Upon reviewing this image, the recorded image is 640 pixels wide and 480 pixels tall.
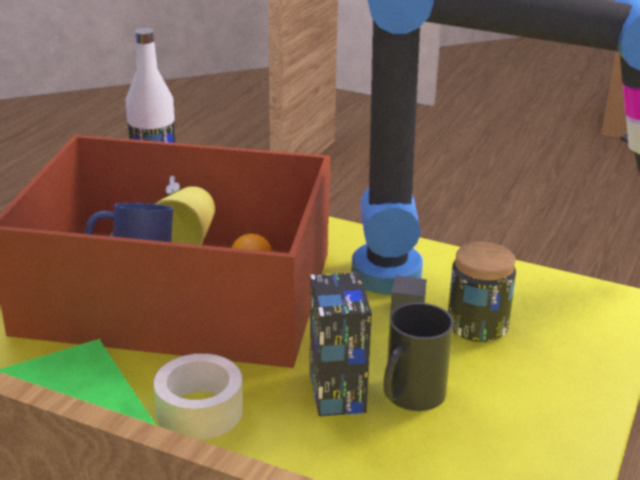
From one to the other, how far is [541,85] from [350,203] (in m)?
1.390

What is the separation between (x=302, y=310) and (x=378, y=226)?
0.174m

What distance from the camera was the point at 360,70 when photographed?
13.041 feet

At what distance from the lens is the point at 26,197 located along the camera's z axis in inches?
52.56

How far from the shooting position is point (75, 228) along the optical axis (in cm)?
152.2

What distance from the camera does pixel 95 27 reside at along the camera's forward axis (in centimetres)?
391.4

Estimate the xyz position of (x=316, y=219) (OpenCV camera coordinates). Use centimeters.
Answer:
(-0.5, -2.9, 136.3)

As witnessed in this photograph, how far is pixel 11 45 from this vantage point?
3.823 meters

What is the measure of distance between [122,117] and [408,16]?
8.817 ft

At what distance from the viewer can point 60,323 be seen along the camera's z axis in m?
1.302

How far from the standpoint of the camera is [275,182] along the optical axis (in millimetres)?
1478

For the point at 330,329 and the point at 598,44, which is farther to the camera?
the point at 598,44

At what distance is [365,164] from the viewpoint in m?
3.433

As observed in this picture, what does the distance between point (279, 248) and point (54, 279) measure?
1.282 ft

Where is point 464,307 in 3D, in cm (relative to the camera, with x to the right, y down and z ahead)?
(19.5, 9.1, 131.1)

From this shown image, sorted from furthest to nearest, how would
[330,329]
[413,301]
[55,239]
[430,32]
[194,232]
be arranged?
[430,32] → [194,232] → [413,301] → [55,239] → [330,329]

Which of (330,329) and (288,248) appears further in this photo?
(288,248)
